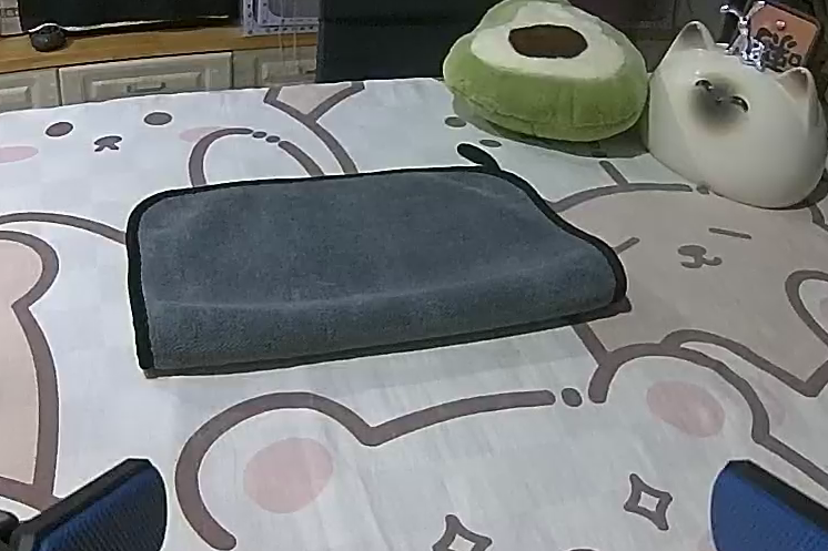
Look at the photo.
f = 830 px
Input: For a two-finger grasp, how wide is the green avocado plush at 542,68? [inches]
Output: 6.3 inches
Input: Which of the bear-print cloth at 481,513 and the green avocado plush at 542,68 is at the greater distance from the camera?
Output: the green avocado plush
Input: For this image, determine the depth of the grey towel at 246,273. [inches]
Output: 19.8 inches
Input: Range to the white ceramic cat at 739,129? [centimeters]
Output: 64.1 centimeters
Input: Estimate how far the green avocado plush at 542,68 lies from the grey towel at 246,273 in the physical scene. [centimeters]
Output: 31.0 centimeters
